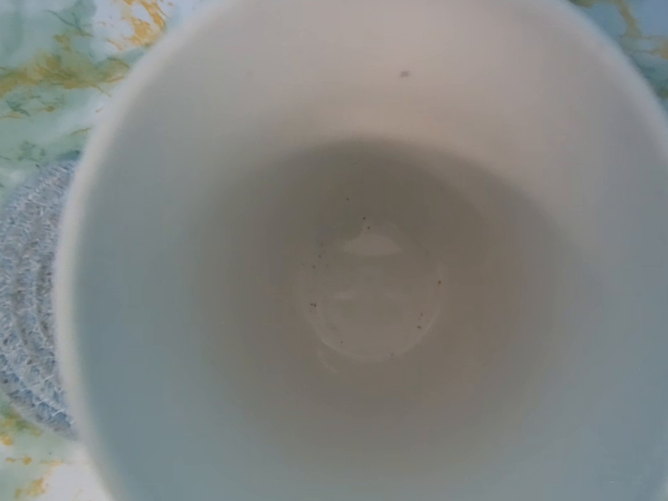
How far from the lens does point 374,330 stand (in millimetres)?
145

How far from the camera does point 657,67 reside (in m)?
0.17

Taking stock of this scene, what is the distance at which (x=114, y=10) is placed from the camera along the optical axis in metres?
0.19

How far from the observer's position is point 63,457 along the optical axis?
17.0 centimetres

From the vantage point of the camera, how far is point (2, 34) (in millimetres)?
188

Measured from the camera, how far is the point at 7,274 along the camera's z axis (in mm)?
172

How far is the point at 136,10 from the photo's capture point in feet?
0.61

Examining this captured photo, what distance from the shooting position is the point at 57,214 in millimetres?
172
